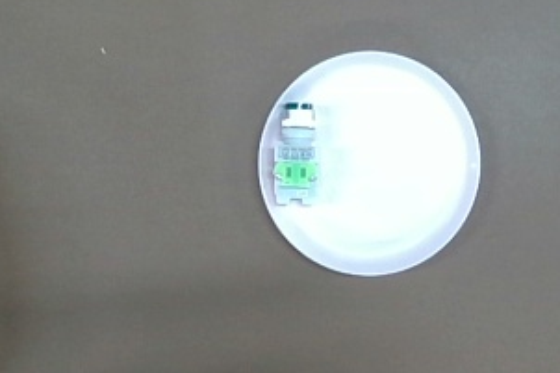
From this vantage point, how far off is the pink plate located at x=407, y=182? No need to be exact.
61 centimeters
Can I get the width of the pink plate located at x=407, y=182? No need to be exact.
19 centimeters
